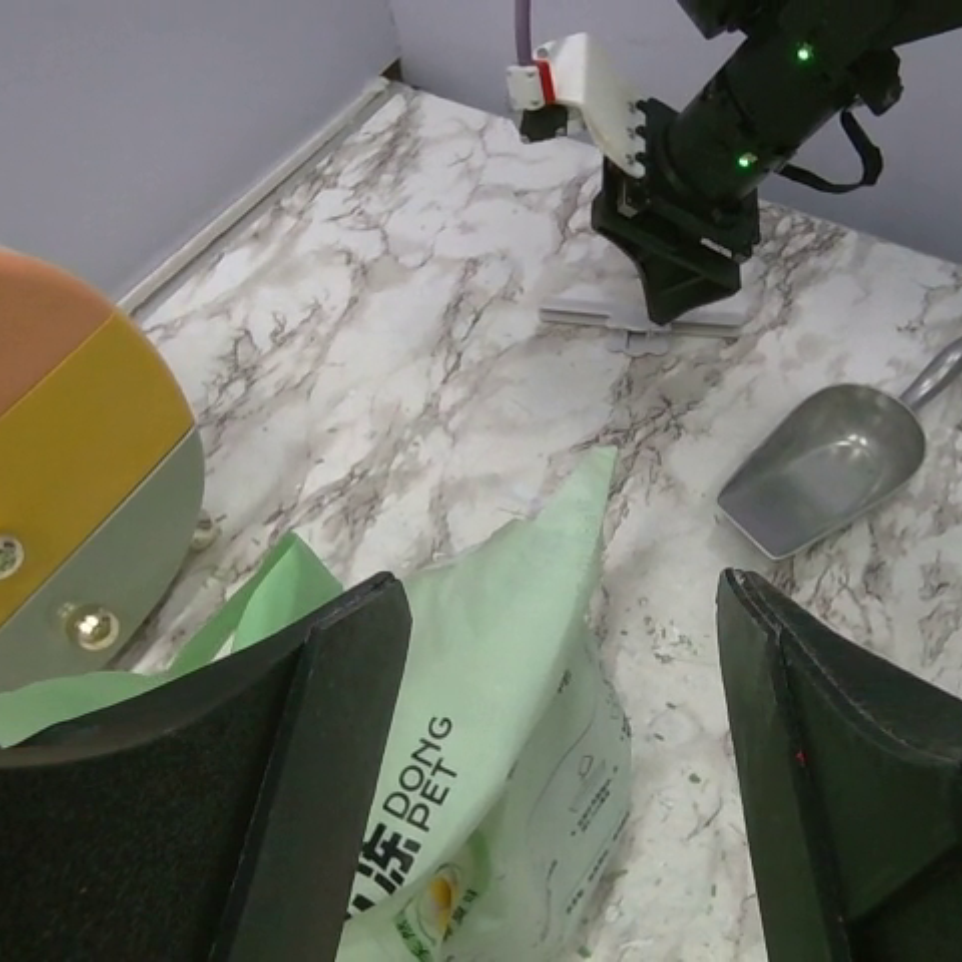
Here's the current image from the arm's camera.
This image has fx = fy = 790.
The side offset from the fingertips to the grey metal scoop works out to 17 centimetres right.
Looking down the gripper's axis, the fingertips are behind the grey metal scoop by 27 centimetres.
